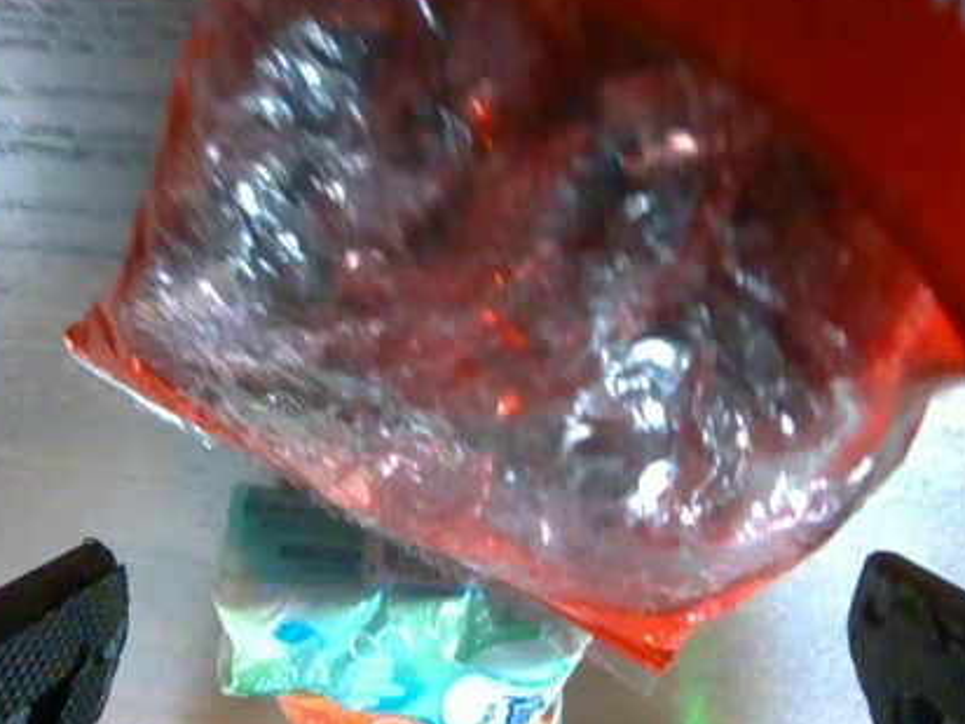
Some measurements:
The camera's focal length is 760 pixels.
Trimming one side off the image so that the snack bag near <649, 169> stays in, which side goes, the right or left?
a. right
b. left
b
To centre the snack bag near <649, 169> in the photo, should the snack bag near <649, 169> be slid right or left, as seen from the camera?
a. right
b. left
b
